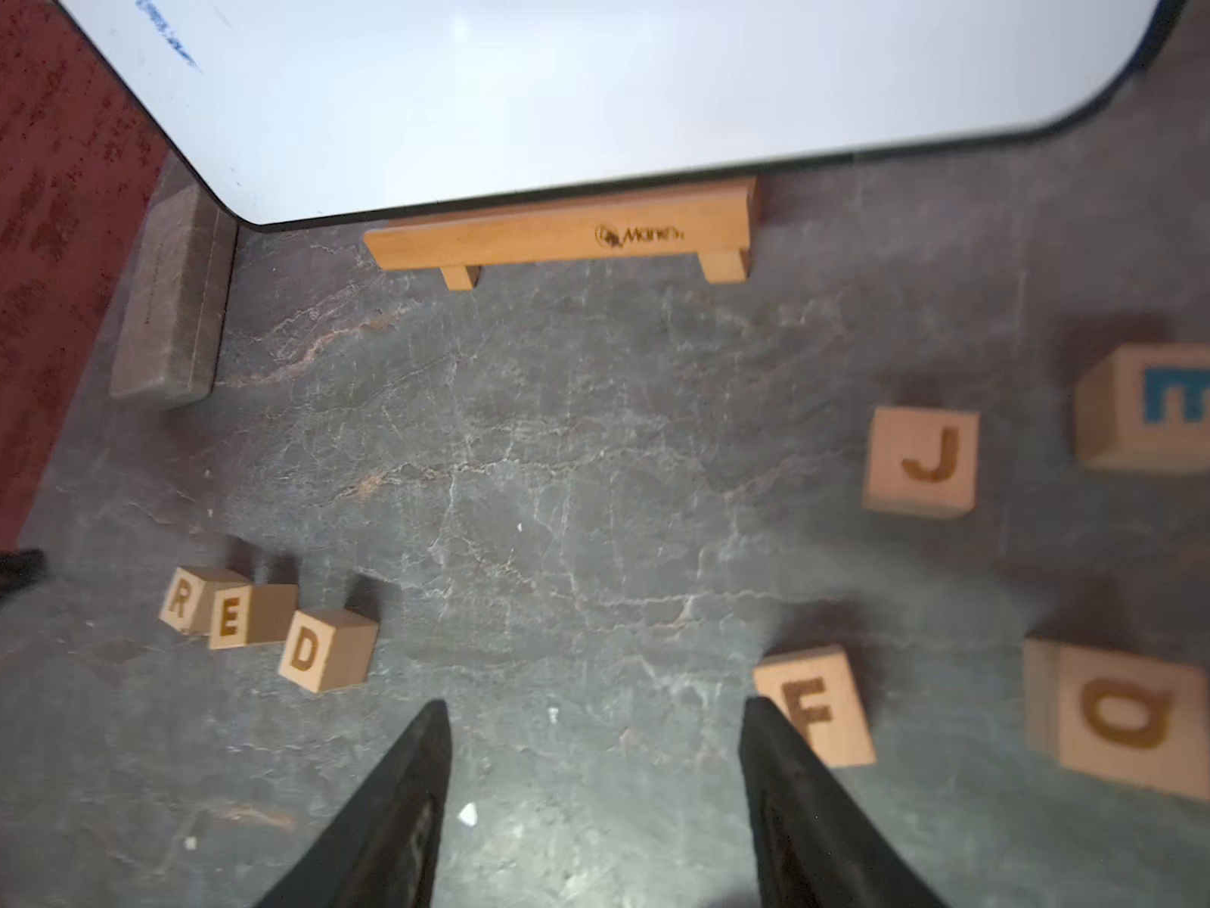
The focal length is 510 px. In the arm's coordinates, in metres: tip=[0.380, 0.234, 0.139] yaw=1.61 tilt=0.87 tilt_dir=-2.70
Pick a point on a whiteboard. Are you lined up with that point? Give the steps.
Whiteboard: pixel (330, 108)
Spot straight below the gripper: (724, 677)
Offset right in the image: about -0.139 m
Offset up in the image: about 0.225 m
Image right, in the arm's axes = (cos(yaw), sin(yaw)) = (cos(1.61), sin(1.61)) = (-0.039, 0.999)
Image up, in the arm's axes = (-sin(yaw), cos(yaw)) = (-0.999, -0.039)
Move = offset right * image right + offset up * image up = -0.139 * (-0.039, 0.999) + 0.225 * (-0.999, -0.039) = (-0.219, -0.148) m
New position = tip + move = (0.380, 0.234) + (-0.219, -0.148) = (0.161, 0.086) m
Distance to move = sqrt((-0.219)^2 + (-0.148)^2) = 0.264 m
Lined up (within 0.02 m)? 0.264 >= 0.02, so no
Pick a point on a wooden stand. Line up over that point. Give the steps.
Wooden stand: pixel (684, 219)
Spot straight below the gripper: (724, 677)
Offset right in the image: about 0.008 m (measured in the arm's xy plane; from this camera angle, the point appears left of the landing spot)
Offset up in the image: about 0.154 m
Image right, in the arm's axes = (cos(yaw), sin(yaw)) = (cos(1.61), sin(1.61)) = (-0.039, 0.999)
Image up, in the arm's axes = (-sin(yaw), cos(yaw)) = (-0.999, -0.039)
Move = offset right * image right + offset up * image up = 0.008 * (-0.039, 0.999) + 0.154 * (-0.999, -0.039) = (-0.154, 0.002) m
New position = tip + move = (0.380, 0.234) + (-0.154, 0.002) = (0.226, 0.236) m
Distance to move = sqrt((-0.154)^2 + 0.002^2) = 0.154 m
Lined up already (within 0.02 m)? 0.154 >= 0.02, so no
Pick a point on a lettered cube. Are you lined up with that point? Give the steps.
Lettered cube: pixel (1117, 710)
Spot straight below the gripper: (724, 677)
Offset right in the image: about 0.108 m
Offset up in the image: about -0.001 m
Image right, in the arm's axes = (cos(yaw), sin(yaw)) = (cos(1.61), sin(1.61)) = (-0.039, 0.999)
Image up, in the arm's axes = (-sin(yaw), cos(yaw)) = (-0.999, -0.039)
Move = offset right * image right + offset up * image up = 0.108 * (-0.039, 0.999) + (-0.001) * (-0.999, -0.039) = (-0.003, 0.108) m
New position = tip + move = (0.380, 0.234) + (-0.003, 0.108) = (0.377, 0.342) m
Distance to move = sqrt((-0.003)^2 + 0.108^2) = 0.108 m
Lined up (within 0.02 m)? 0.108 >= 0.02, so no
